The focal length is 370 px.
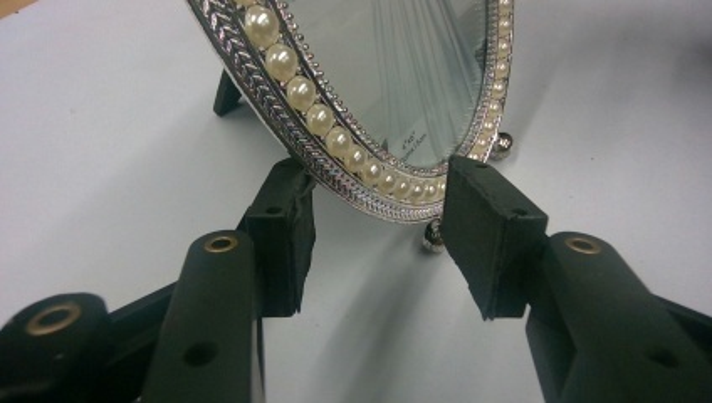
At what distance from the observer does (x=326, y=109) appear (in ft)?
0.277

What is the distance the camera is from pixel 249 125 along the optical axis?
0.186 m

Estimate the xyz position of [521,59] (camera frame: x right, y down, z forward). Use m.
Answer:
(0.095, -0.082, 0.209)

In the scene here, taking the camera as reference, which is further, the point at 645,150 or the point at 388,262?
the point at 645,150

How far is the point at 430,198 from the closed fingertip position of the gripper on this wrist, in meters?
0.021

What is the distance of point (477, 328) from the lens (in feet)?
0.412

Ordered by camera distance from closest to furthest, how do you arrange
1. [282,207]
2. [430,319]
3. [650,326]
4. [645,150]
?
[650,326]
[282,207]
[430,319]
[645,150]

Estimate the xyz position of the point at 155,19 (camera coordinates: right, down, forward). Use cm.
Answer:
(-13.8, -12.5, 24.8)

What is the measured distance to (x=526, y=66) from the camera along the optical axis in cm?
20.5

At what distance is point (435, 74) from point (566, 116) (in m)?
0.104

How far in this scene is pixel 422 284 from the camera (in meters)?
0.135

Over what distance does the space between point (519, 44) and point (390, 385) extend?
203mm

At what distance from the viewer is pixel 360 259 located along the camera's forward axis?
14.2 cm

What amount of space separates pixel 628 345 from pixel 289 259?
0.198 ft

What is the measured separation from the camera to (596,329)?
55mm

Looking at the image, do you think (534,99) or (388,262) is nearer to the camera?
(388,262)

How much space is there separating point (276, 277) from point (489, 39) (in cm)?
11.1

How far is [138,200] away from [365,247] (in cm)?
10.3

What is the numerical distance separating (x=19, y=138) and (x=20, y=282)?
8.9cm

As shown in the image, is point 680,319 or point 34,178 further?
point 34,178

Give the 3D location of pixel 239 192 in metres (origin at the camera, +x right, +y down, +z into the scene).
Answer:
(-0.052, -0.004, 0.162)

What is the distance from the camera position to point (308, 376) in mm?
119

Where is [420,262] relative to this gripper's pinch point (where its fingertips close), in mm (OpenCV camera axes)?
(20, 28, 33)

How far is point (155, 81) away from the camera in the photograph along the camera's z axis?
8.20 inches

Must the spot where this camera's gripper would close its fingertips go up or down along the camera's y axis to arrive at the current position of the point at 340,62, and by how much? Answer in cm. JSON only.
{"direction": "up", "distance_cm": 3.0}

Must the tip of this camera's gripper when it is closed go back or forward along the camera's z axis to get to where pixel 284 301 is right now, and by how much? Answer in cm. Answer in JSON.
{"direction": "back", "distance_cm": 2.7}

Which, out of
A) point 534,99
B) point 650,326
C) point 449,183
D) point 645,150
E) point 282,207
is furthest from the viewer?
point 534,99
